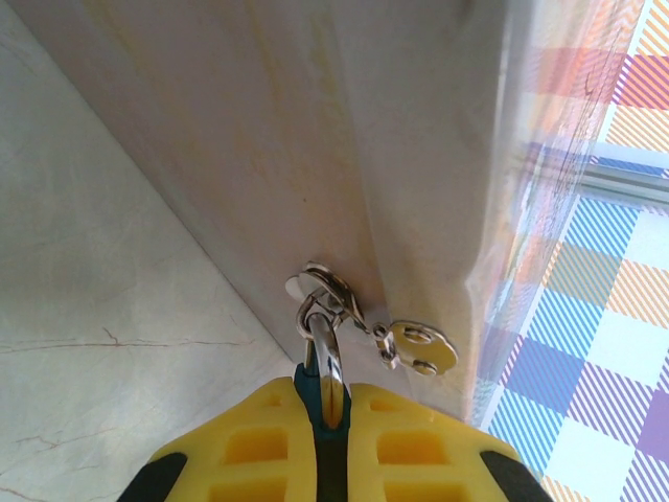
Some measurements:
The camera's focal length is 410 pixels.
Depth to the point at (x=240, y=213), please. Roughly is fine.
93 mm or so.
At what distance from the camera does the point at (x=580, y=443) appear? Roughly is fine.
About 579 mm.
How far off is the point at (x=307, y=264) from whoever took this picture? Roughly is fine.
Roughly 93 mm.
From where this photo was taken, how far away is the point at (x=431, y=288)? Roughly is fine.
The depth is 75 mm.
how far away is the point at (x=171, y=174) from the point at (x=307, y=264)
Roughly is fine.
~38 mm
What's the z-distance of the point at (x=171, y=174) from the camera? Roughly is fine.
Around 94 mm.
